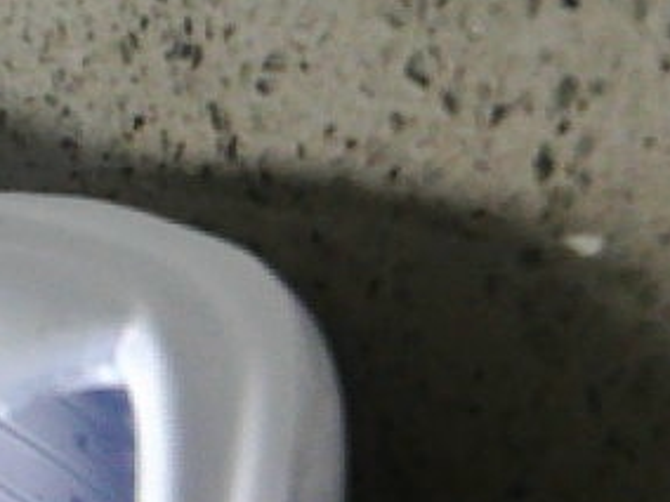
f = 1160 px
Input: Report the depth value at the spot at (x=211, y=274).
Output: About 10.7 centimeters
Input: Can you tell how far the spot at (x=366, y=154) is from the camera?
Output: About 12.4 centimeters
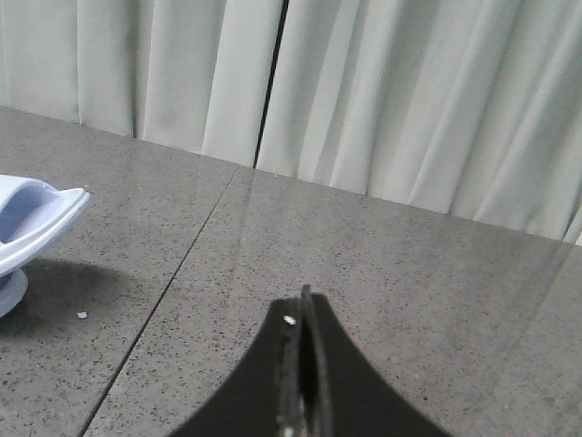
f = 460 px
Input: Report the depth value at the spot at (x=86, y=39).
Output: About 67.1 centimeters
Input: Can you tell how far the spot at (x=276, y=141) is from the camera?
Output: About 72.2 centimeters
